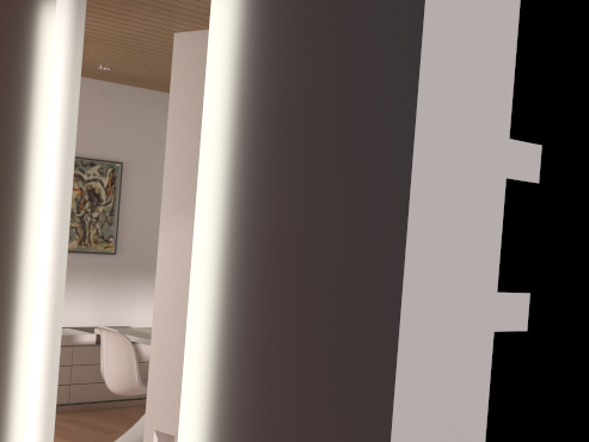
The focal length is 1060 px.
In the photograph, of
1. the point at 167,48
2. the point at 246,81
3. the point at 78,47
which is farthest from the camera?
the point at 167,48

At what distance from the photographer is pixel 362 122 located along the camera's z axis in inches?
90.8

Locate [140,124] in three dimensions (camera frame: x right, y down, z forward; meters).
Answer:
(-1.35, -0.84, 9.49)

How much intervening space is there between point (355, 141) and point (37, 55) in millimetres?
1361

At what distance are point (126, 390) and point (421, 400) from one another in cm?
493

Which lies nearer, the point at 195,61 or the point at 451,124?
the point at 451,124

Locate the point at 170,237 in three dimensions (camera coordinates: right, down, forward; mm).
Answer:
(-741, 98, 6449)

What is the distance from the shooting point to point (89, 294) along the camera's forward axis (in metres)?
9.20

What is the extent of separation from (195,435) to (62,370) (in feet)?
19.8

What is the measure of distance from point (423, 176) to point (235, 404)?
75 centimetres

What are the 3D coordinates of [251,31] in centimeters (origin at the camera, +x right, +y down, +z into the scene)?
(-10, -46, 259)

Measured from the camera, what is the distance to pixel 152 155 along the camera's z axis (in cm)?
959

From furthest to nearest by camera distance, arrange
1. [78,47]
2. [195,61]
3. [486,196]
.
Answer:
[195,61]
[78,47]
[486,196]

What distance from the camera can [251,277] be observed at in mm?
2533

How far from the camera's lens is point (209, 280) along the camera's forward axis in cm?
264

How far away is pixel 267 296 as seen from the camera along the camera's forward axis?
8.17 feet

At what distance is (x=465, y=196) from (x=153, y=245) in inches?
295

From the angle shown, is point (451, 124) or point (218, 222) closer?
point (451, 124)

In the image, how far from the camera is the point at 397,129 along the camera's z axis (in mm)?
2233

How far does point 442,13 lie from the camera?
2.24 meters

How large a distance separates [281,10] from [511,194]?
693mm

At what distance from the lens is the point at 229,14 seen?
2.65 metres

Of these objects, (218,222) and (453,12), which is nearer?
(453,12)
